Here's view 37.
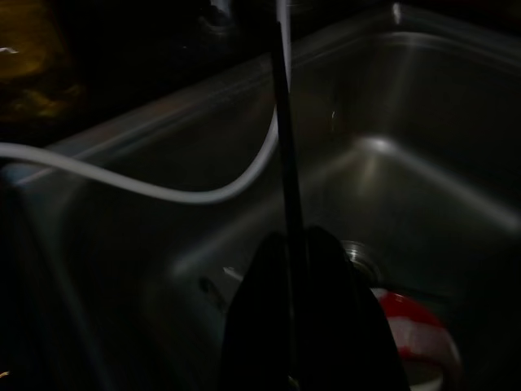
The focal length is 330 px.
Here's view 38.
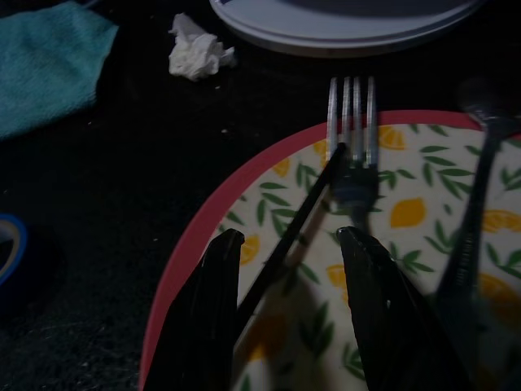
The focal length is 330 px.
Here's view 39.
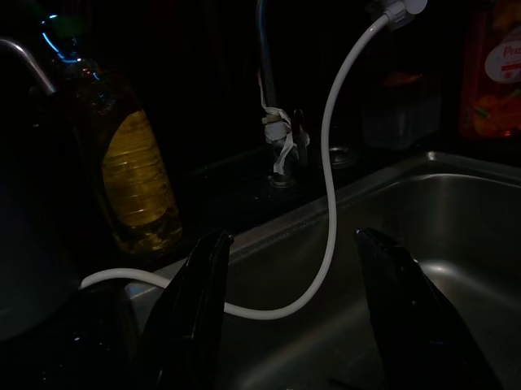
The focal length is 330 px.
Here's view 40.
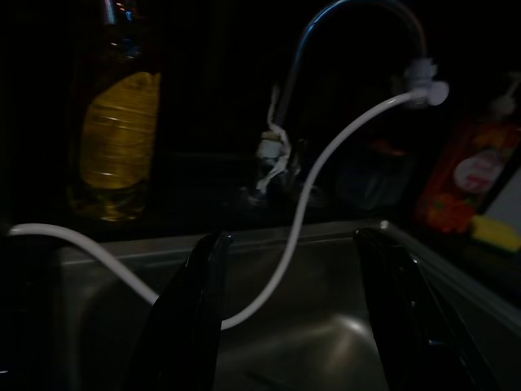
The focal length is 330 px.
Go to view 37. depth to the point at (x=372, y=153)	51.5 cm
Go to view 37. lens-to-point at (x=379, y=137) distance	50.8 cm
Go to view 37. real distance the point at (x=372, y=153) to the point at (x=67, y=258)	43.5 cm
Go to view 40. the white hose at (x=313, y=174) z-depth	43.2 cm
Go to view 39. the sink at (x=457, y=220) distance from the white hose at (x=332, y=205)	20.9 cm
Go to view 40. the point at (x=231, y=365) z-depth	45.7 cm
